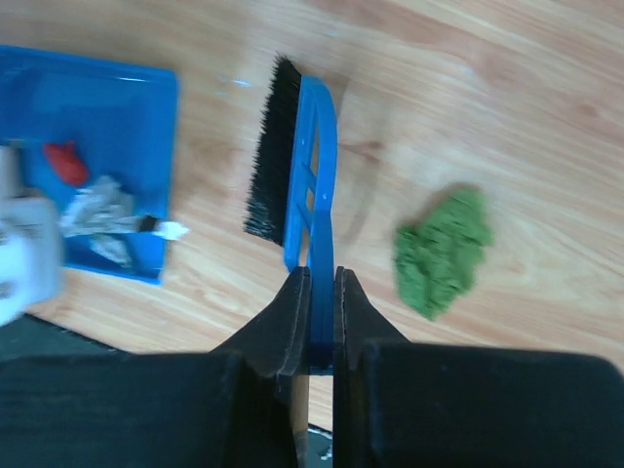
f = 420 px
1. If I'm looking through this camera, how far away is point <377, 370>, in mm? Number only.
33
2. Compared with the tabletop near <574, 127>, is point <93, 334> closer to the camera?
no
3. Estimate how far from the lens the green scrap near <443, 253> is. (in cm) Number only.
22.6
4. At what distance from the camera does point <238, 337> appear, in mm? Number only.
86
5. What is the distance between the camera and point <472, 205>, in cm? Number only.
22.4
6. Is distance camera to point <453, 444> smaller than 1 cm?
no
